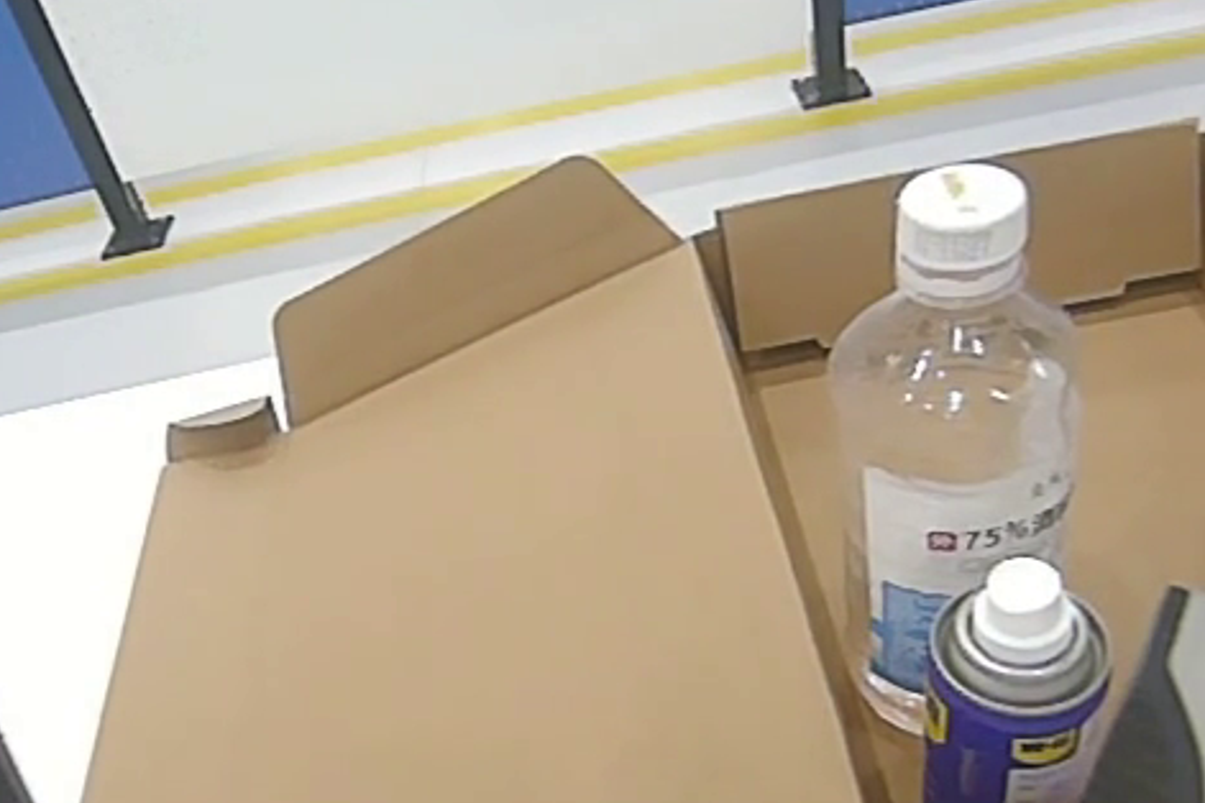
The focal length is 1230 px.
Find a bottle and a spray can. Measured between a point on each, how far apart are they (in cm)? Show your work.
Bottle: at (947, 384), depth ≈ 30.8 cm
Spray can: at (1016, 655), depth ≈ 29.3 cm
Gap across the image ≈ 6.8 cm
Depth gap = 30.8 - 29.3 = 1.5 cm
Straight-line distance = √(gap across the image² + depth gap²) = √(6.8² + 1.5²) = 7.0 cm
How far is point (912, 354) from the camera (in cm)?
31.0
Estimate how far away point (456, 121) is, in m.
2.491
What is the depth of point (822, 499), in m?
0.485
